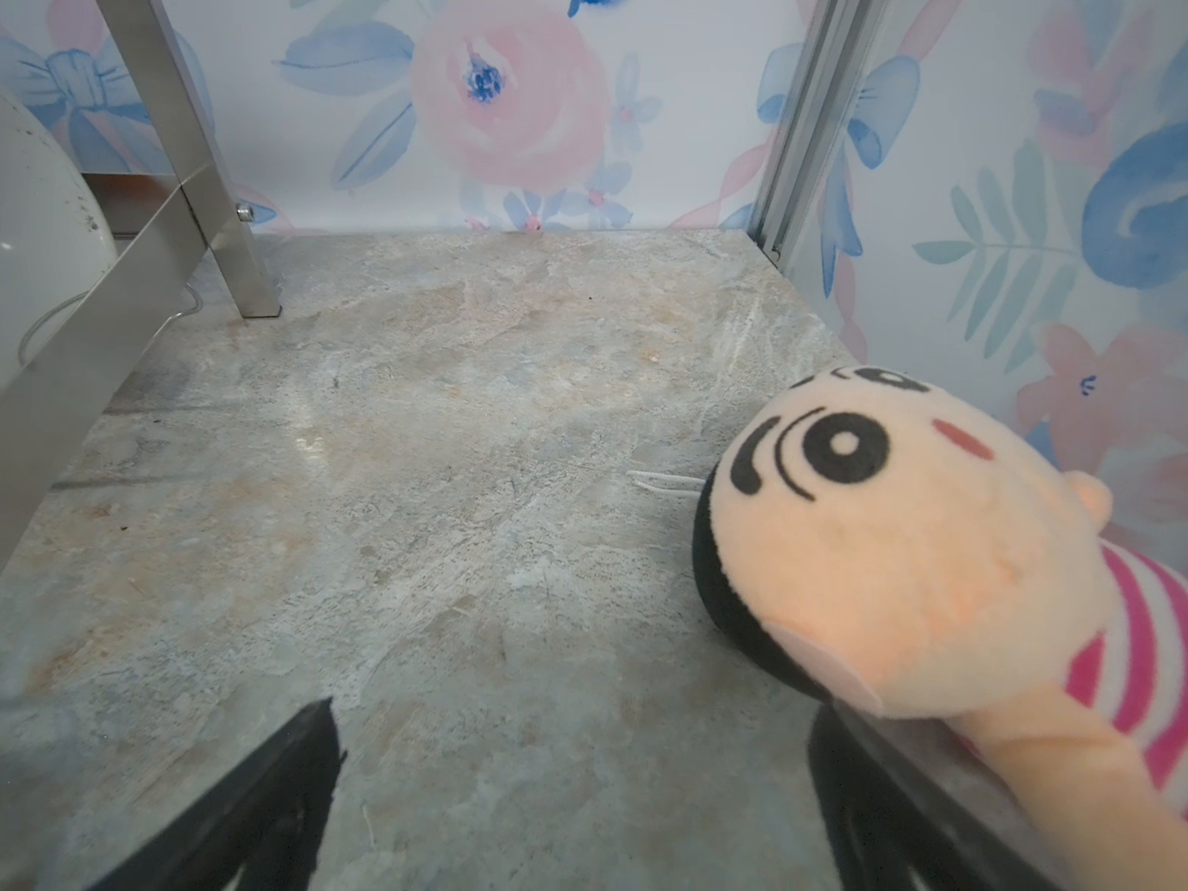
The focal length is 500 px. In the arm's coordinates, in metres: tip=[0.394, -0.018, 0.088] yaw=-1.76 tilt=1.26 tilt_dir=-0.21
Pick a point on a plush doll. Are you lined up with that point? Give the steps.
Plush doll: pixel (909, 570)
Where the gripper would land if lowered vertically: (551, 823)
Offset right in the picture ≈ 0.080 m
Offset up in the picture ≈ 0.033 m
Picture right, in the arm's axes = (cos(yaw), sin(yaw)) = (cos(-1.76), sin(-1.76)) = (-0.188, -0.982)
Picture up, in the arm's axes = (-sin(yaw), cos(yaw)) = (0.982, -0.188)
Move = offset right × picture right + offset up × picture up = 0.080 × (-0.188, -0.982) + 0.033 × (0.982, -0.188) = (0.017, -0.085) m
Goal = tip + move = (0.394, -0.018) + (0.017, -0.085) = (0.411, -0.103) m
Length of the move = √(0.017² + (-0.085)²) = 0.087 m
Lined up (within 0.02 m)? 0.087 ≥ 0.02, so no
